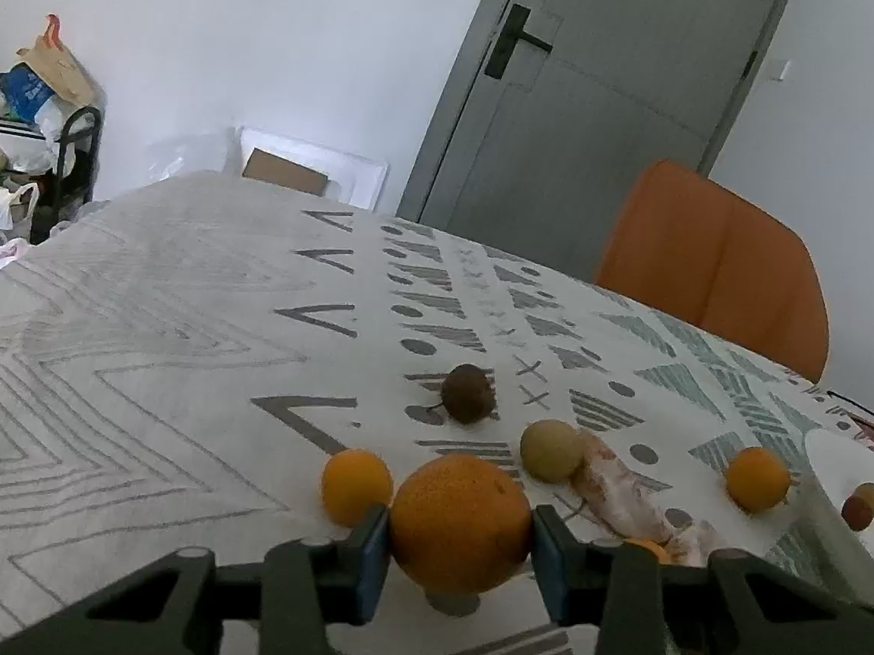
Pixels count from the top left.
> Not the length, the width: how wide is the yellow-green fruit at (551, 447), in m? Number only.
0.028
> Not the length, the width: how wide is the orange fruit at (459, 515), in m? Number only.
0.034
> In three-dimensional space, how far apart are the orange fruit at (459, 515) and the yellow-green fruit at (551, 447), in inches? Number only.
4.7
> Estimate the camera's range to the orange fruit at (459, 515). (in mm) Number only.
130
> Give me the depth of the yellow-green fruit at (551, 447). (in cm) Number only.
24.1
